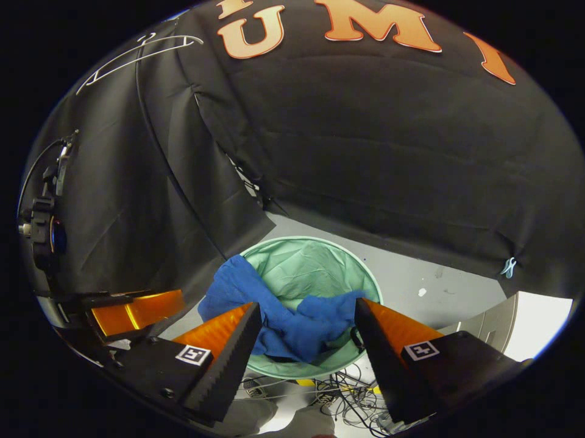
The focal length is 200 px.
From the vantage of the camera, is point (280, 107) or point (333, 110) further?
point (280, 107)

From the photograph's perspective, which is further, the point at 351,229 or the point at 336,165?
the point at 351,229

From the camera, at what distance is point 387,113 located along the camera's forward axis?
0.473m

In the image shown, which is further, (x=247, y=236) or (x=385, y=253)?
(x=247, y=236)

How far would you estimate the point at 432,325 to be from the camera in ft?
2.087

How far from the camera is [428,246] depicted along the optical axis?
31.22 inches

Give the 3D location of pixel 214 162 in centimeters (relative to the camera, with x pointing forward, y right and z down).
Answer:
(85.5, -38.1, -31.0)

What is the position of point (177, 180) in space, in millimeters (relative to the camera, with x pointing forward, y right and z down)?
(790, -544, -206)

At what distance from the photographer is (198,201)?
88.1 cm

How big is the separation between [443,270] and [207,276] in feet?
4.518

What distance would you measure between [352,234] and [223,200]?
714mm

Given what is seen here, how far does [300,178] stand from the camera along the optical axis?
0.882 m

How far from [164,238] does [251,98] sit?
33.27 inches

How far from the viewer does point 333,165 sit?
2.433 ft

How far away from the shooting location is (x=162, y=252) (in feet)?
2.772

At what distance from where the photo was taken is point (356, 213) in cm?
88.5

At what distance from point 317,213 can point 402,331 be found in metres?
0.943

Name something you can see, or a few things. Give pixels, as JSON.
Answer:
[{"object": "hamper", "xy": [314, 262]}, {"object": "white hanger", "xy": [137, 51]}]
